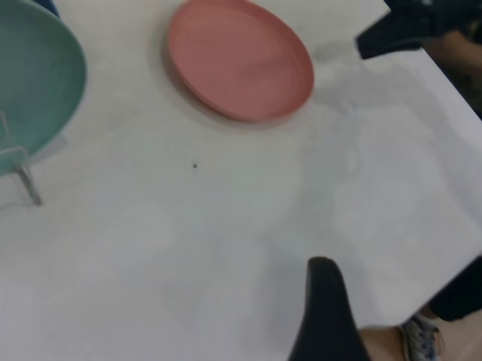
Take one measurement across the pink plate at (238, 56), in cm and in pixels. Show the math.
Actual size ≈ 19.5 cm
Opposite edges: (175, 13), (302, 104)
Size in the image = √((302 − 175)² + (104 − 13)²) = 156 px
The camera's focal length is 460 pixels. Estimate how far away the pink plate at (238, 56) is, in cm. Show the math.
Distance = focal length × actual size / size in the image = 460 × 19.5 / 156 = 57.5 cm
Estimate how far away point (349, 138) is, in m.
0.625
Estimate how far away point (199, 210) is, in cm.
47.9
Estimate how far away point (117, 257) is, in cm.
42.2
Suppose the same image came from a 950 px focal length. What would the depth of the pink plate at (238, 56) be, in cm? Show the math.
Distance = focal length × actual size / size in the image = 950 × 19.5 / 156 = 118.8 cm
